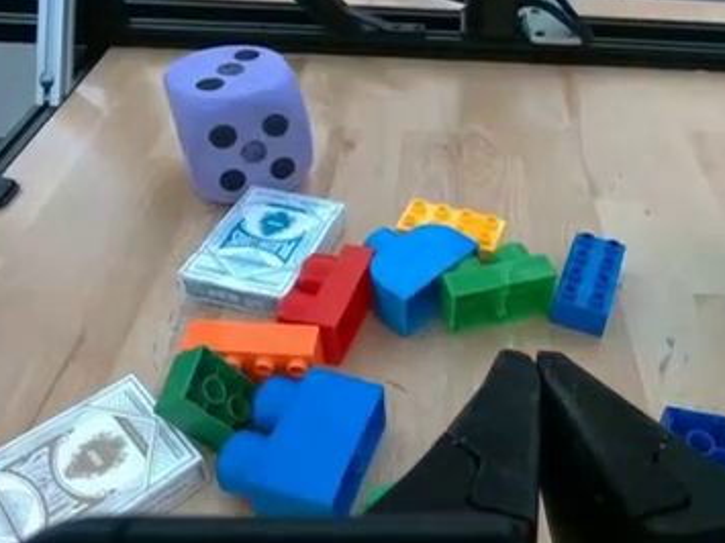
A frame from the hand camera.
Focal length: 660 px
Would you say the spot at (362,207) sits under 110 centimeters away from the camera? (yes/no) Yes
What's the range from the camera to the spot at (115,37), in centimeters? 64.6 centimeters
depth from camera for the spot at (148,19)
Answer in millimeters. 663 millimeters
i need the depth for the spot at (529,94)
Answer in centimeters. 56.8 centimeters
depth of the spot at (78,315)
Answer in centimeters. 39.7 centimeters
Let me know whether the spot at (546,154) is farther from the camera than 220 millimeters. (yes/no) Yes
